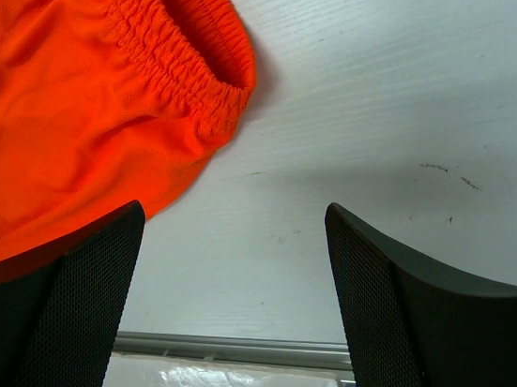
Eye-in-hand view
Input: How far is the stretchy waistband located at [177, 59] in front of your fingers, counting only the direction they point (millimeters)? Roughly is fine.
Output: 98 millimeters.
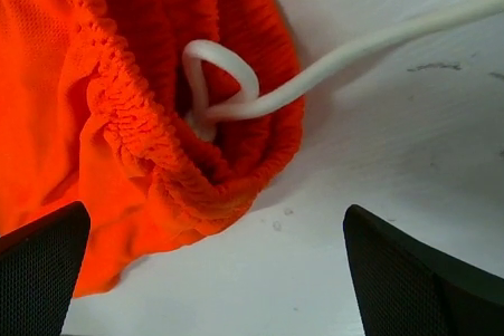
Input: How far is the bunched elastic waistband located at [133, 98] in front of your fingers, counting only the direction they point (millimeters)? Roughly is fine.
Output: 23 millimeters.
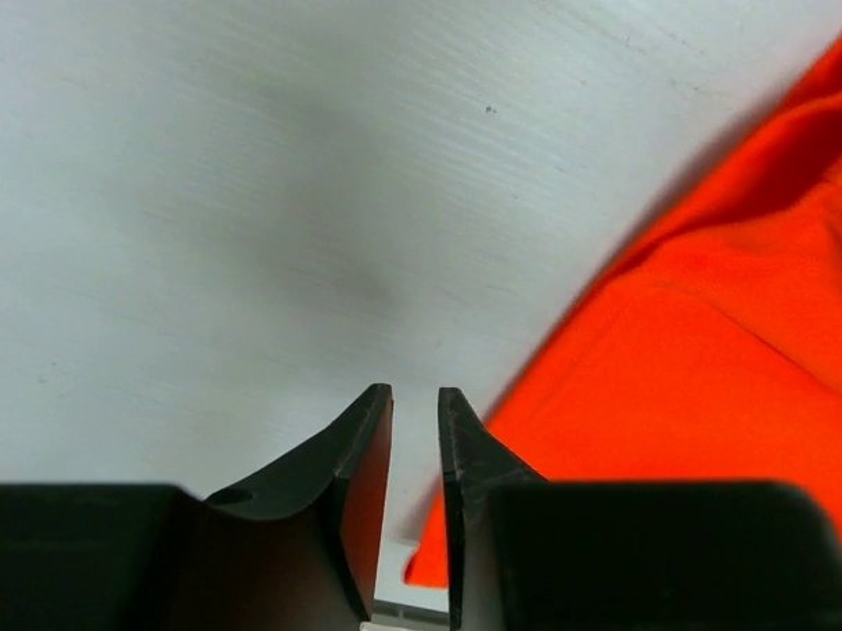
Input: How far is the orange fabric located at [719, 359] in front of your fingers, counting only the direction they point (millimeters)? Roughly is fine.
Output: 43 millimeters.
